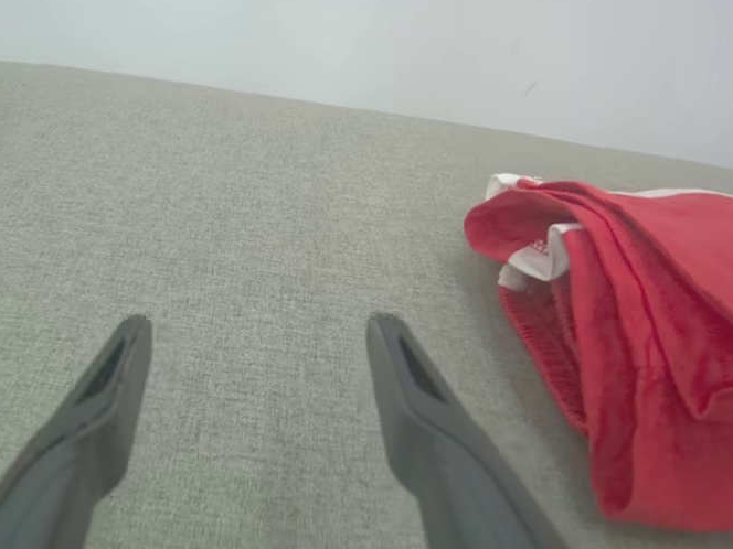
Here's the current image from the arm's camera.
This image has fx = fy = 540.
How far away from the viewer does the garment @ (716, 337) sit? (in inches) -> 6.6 inches from the camera.
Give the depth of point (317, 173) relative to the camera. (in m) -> About 0.302 metres.
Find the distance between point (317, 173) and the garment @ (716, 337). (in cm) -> Straight line: 19.7 centimetres.
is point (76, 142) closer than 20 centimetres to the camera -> No.
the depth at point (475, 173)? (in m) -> Looks like 0.348 metres.
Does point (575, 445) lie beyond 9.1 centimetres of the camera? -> Yes.
